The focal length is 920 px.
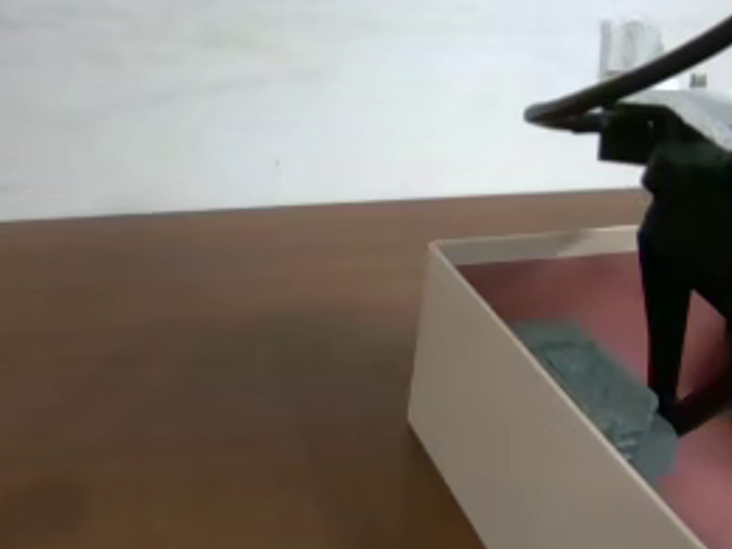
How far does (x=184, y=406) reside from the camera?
0.427m

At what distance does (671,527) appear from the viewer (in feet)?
0.810

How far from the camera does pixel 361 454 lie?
1.332 feet

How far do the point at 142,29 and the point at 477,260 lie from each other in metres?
0.293

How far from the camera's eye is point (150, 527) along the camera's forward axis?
351 mm

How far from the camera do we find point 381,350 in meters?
0.487

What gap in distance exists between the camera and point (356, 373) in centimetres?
46.5

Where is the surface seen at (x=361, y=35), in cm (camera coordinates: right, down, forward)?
(-0.5, -15.7, 61.1)

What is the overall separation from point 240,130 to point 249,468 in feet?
0.952

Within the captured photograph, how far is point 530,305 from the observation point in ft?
1.362

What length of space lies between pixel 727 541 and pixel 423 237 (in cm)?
29.4

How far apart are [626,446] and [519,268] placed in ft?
0.340

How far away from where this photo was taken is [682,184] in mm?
295

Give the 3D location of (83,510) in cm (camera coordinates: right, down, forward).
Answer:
(-11.5, 9.6, 35.7)

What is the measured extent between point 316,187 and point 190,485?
0.315m

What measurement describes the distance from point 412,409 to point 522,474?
0.103m

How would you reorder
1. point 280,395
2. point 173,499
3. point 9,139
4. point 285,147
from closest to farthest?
point 173,499 → point 280,395 → point 9,139 → point 285,147

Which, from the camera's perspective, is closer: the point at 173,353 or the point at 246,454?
the point at 246,454

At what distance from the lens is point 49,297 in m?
0.507

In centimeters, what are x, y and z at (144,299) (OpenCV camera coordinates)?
(-12.7, 1.5, 51.3)

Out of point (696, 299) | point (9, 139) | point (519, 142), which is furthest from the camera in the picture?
point (519, 142)

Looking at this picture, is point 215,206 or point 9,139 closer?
point 9,139

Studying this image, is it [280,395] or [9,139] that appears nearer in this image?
[280,395]
